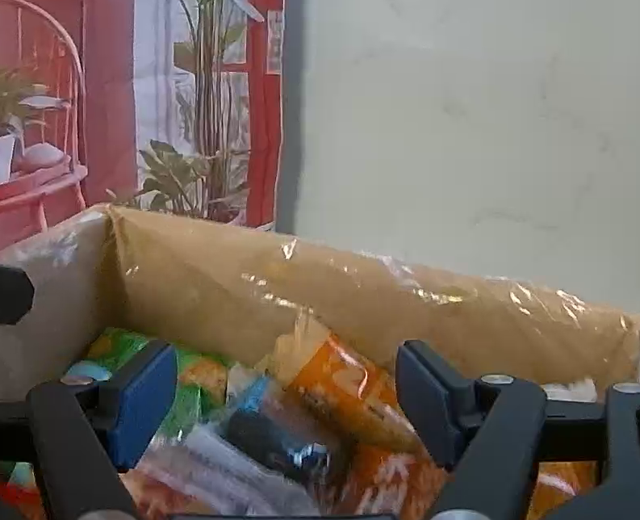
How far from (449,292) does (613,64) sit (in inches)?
51.16

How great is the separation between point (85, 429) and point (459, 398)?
59 mm

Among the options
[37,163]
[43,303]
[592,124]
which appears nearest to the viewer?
[43,303]

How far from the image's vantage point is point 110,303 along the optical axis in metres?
0.334

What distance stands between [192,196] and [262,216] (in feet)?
0.748

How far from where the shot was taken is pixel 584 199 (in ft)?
4.796

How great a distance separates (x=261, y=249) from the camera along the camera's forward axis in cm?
30.1

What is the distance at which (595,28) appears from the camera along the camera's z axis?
126.5cm

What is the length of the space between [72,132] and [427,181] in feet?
3.025

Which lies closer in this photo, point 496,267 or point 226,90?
point 226,90

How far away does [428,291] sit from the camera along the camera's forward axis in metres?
0.278

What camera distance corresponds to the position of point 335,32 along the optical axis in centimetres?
146.1

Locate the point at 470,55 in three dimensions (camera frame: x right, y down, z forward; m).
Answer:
(0.377, -0.496, 1.391)

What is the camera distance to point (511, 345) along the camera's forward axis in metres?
0.268

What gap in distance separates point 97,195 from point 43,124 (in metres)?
0.191

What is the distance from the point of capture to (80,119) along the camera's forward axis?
103.0cm

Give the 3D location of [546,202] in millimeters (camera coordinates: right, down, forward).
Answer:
(596, -142, 1499)

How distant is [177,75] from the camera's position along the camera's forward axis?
1147 mm

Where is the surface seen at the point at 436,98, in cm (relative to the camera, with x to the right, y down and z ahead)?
(29.7, -40.2, 146.7)

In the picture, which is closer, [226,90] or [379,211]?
[226,90]

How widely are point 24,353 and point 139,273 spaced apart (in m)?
0.083

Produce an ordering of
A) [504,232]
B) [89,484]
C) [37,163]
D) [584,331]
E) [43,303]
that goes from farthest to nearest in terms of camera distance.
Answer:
[504,232] > [37,163] > [43,303] > [584,331] > [89,484]

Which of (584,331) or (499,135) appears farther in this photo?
(499,135)
